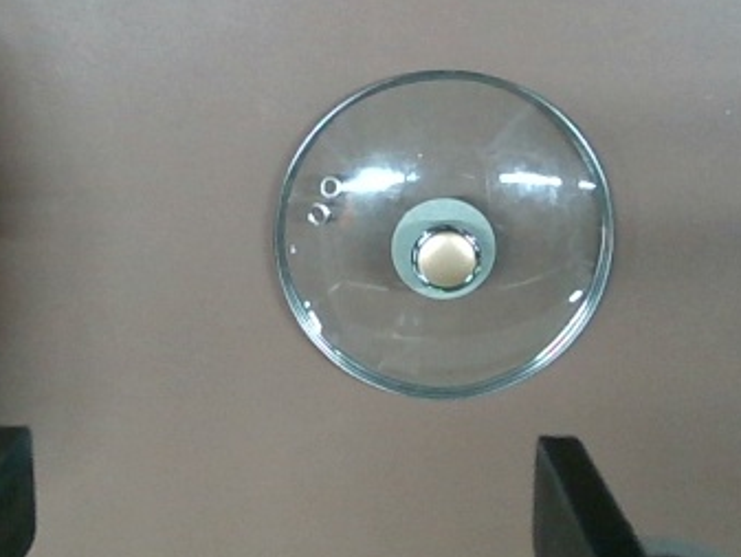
Input: how far sideways is the lid at (443, 236) from the tool tip
Output: About 7.8 cm right.
Input: Does the TCP fall short of the lid at (443, 236) after 20 cm along its heading? (Y/N)
Output: Y
